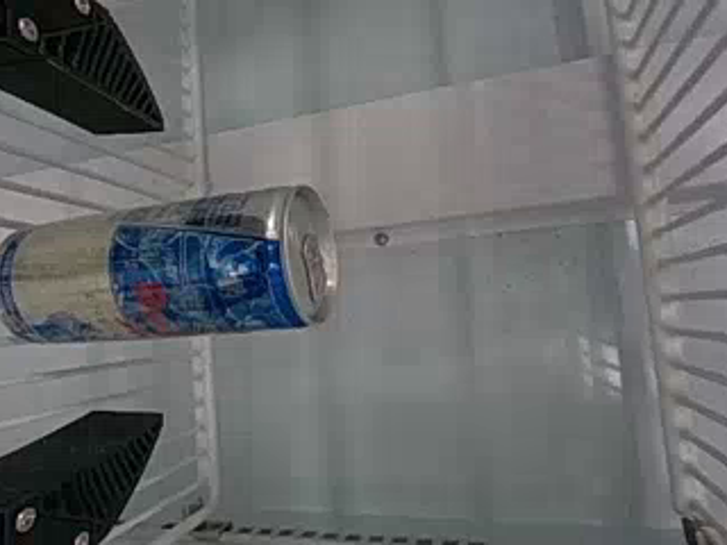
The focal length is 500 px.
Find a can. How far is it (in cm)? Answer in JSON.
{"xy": [219, 264], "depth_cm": 16.4}
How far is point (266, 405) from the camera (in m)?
0.351
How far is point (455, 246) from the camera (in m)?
0.322
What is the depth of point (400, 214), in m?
0.317
